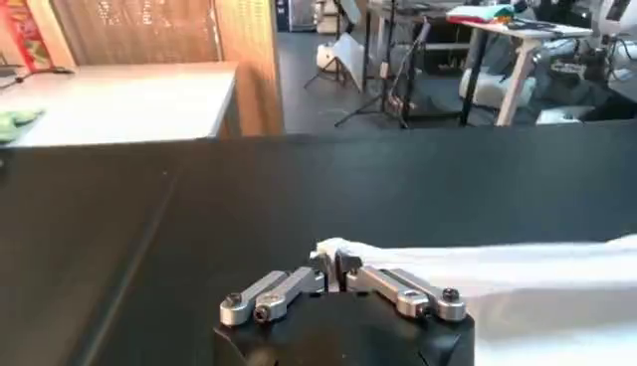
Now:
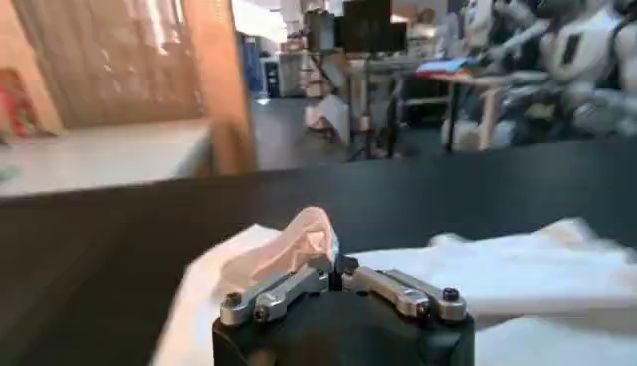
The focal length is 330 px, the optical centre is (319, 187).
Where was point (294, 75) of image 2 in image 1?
[306, 6]
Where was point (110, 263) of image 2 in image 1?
[170, 234]
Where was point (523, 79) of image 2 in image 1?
[563, 34]
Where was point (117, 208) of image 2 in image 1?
[160, 169]
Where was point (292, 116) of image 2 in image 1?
[301, 54]
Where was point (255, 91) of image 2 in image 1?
hidden
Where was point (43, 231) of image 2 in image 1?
[90, 191]
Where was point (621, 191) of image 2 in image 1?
out of view
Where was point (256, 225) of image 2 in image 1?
hidden
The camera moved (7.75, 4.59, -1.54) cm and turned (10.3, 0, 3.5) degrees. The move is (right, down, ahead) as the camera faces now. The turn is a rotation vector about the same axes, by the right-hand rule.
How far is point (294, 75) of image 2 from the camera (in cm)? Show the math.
Same point in image 1: (306, 6)
Lens distortion: small
With the camera's turn undone = (306, 6) rotated by (-10.3, 0, -3.5) degrees = (299, 78)
Disparity in x = 299 − 294 = 5 px, too small to triangulate
Estimated depth ≈ 655.0 cm
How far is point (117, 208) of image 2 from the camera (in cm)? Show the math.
Same point in image 1: (160, 169)
Lens distortion: small
With the camera's turn undone = (160, 169) rotated by (-10.3, 0, -3.5) degrees = (160, 238)
Disparity in x = 160 − 117 = 43 px
Pixels from centre = 160 − 319 = -159 px
Depth = (focal length × move right − pixels from centre × move ahead) / disparity = (330 × 7.75 − (-159) × (-1.54)) / 43 = (2557.5 − 244.86) / 43 = 2312.64 / 43 = 53.8 cm
